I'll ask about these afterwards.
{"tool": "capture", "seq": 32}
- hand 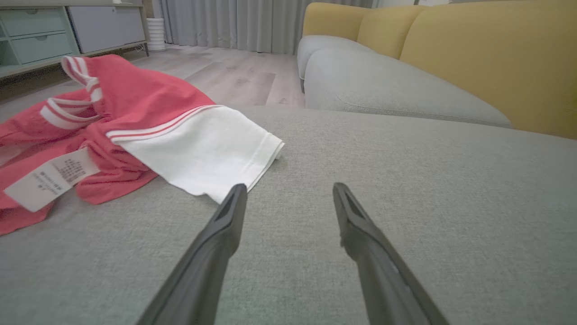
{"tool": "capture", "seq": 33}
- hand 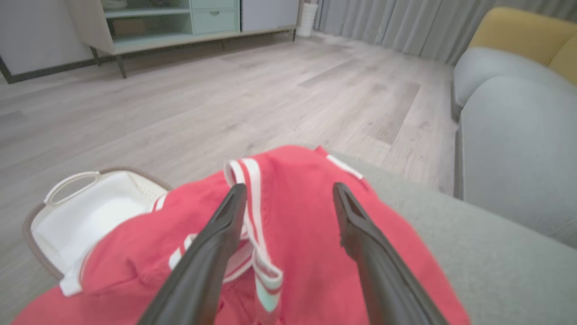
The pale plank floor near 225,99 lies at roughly 1230 millimetres from the camera.
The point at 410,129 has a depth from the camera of 1215 millimetres.
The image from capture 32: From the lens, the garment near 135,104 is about 220 millimetres away.
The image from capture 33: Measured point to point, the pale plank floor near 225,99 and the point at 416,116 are 1154 millimetres apart.
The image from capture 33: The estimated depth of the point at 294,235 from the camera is 119 millimetres.
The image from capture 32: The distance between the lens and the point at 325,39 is 1970 millimetres.
